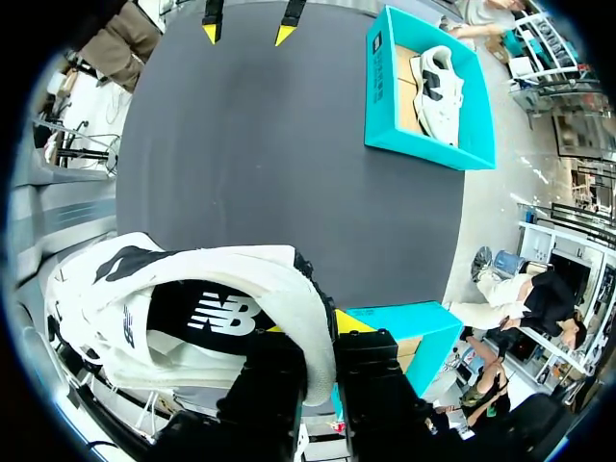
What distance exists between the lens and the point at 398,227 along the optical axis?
46.1 cm

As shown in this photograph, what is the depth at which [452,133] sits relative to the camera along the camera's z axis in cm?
36.3

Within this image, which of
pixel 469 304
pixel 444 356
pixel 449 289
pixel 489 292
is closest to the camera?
pixel 444 356

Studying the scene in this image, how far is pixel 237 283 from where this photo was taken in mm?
82

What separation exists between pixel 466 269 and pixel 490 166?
5.335ft

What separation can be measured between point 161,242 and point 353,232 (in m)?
0.465

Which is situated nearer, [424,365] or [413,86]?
[413,86]

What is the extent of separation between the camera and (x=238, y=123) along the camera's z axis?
35.4 centimetres

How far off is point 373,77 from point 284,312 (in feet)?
1.549

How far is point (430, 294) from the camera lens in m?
0.525

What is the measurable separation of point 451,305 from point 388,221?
5.079ft

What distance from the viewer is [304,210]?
0.418m

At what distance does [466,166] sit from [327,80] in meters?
0.389

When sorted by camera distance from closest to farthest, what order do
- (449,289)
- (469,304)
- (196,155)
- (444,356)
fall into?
(196,155) → (444,356) → (469,304) → (449,289)

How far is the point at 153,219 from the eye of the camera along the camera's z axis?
358 millimetres

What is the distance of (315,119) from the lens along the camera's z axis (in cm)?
37.9

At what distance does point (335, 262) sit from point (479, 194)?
1.762 metres

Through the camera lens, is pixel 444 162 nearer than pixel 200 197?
No

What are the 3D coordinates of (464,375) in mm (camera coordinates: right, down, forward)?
(1929, 1901, 1754)

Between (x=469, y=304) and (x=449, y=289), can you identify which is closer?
(x=469, y=304)

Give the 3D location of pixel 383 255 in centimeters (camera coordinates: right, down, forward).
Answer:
(14.5, 4.5, 47.0)

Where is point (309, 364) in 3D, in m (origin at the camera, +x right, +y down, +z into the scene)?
(-0.006, 0.055, 0.074)

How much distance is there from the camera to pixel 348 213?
43.5cm
